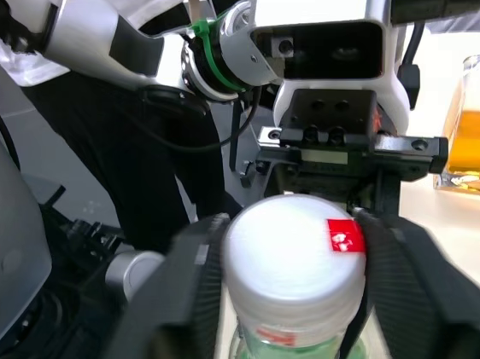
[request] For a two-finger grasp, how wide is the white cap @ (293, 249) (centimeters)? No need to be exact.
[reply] about 4 centimeters
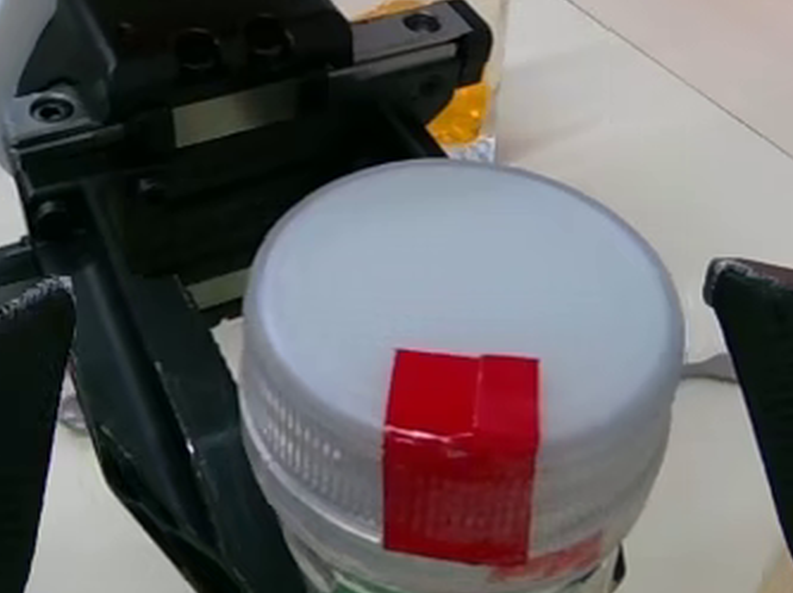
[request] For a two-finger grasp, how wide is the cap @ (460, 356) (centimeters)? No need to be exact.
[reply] about 3 centimeters
